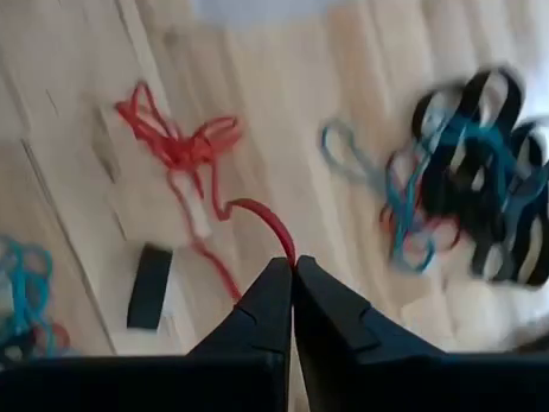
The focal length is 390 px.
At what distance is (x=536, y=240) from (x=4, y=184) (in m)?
0.43

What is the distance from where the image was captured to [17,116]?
0.779 feet

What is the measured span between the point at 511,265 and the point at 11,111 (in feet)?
1.33

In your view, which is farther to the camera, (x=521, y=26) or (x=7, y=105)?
(x=521, y=26)

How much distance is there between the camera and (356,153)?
1.023ft

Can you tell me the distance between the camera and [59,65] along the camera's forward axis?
0.802 ft

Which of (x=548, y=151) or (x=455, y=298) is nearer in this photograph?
(x=455, y=298)

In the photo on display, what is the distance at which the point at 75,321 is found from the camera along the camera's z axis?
0.25m

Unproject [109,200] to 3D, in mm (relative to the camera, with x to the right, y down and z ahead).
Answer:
(-112, -4, 256)

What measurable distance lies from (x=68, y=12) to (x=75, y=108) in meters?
0.06

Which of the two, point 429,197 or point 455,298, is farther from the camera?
point 455,298

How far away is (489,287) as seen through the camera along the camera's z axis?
35.6cm

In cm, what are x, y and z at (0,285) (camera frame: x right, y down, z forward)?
(-17.4, 5.1, 23.5)

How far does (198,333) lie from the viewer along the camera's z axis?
0.28 metres

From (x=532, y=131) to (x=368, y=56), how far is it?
17.4 centimetres

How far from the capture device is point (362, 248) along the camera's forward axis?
316 millimetres

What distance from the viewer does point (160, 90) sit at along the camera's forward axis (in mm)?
264
